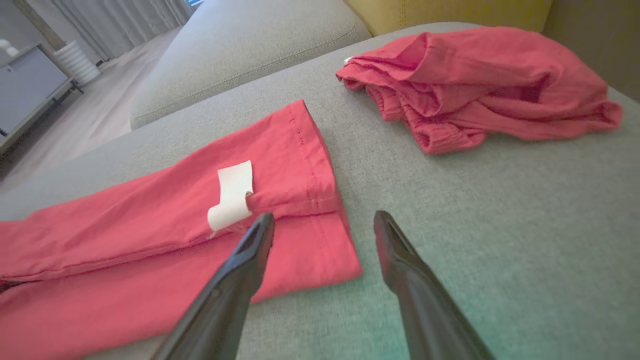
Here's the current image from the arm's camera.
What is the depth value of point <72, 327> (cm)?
around 15 centimeters
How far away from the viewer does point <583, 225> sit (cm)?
around 12 centimeters
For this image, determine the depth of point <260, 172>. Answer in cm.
around 17 centimeters
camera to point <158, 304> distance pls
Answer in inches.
around 6 inches
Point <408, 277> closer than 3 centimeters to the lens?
nope
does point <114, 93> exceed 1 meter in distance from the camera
yep
